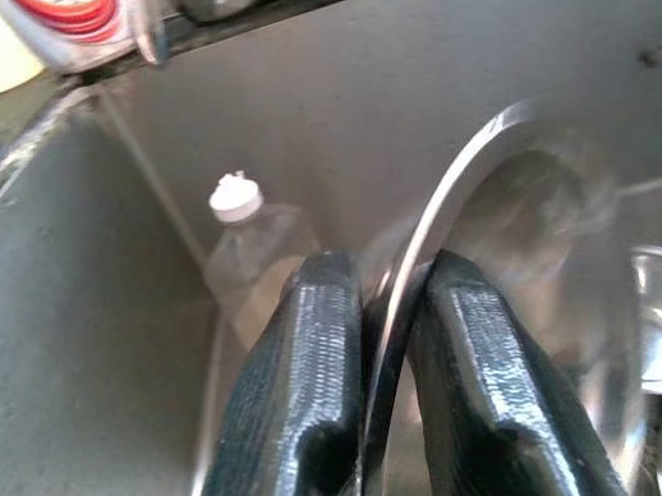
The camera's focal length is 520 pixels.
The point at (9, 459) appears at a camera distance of 21 centimeters.
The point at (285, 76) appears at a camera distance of 35 centimeters.
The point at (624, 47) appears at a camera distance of 34 centimeters.
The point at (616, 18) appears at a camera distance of 33 centimeters.
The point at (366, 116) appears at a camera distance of 37 centimeters.
